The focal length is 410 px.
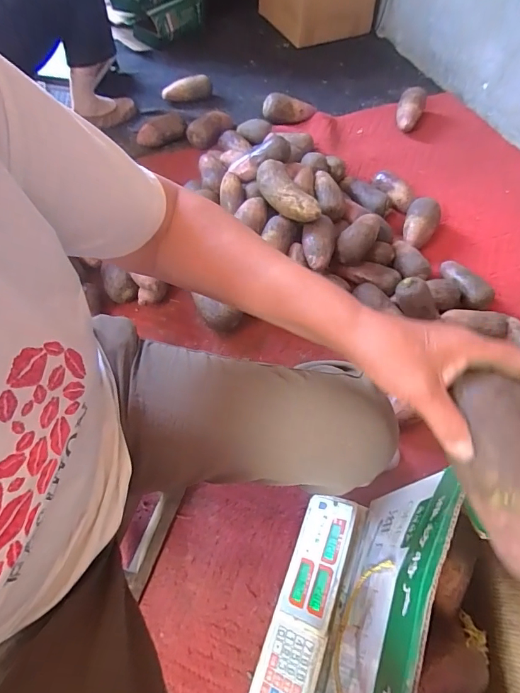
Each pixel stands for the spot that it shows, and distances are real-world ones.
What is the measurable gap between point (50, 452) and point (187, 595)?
51.7 cm

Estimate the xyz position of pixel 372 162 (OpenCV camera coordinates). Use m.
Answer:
(0.339, -0.555, 1.197)

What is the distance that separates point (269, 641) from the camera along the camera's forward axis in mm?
646

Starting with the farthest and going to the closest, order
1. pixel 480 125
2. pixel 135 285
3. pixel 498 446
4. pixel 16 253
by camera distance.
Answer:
pixel 480 125 → pixel 135 285 → pixel 498 446 → pixel 16 253

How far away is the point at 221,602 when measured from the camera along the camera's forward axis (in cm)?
68.3

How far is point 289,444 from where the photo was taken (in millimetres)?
371

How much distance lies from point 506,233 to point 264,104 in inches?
31.38

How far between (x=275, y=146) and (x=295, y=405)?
78.6 centimetres

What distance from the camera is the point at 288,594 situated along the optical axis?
2.194ft

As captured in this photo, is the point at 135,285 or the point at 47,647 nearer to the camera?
the point at 47,647

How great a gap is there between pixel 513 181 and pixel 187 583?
1331 millimetres

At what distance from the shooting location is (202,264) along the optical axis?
34.2cm

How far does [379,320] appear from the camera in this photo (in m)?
0.30

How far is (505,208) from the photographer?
3.749 feet

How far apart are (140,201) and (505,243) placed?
3.467ft

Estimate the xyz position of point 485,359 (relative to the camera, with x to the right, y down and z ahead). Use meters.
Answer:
(0.154, 0.008, 0.278)

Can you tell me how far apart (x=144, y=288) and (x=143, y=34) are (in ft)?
3.37

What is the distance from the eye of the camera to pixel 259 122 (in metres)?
1.13

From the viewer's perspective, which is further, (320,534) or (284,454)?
(320,534)

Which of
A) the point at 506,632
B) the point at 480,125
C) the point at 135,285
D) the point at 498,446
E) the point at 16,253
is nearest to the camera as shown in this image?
the point at 16,253

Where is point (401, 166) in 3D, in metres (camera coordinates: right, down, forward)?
(0.431, -0.550, 1.211)

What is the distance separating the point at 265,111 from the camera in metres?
1.22

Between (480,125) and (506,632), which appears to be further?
(480,125)
